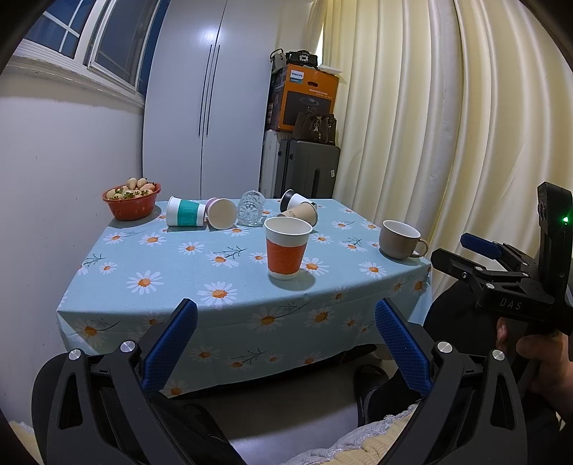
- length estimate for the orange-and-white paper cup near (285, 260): 10.7 cm.
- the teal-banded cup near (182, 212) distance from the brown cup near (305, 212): 29.8 cm.
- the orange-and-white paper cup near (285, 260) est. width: 6.3 cm.
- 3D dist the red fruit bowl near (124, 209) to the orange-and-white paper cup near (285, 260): 44.8 cm.
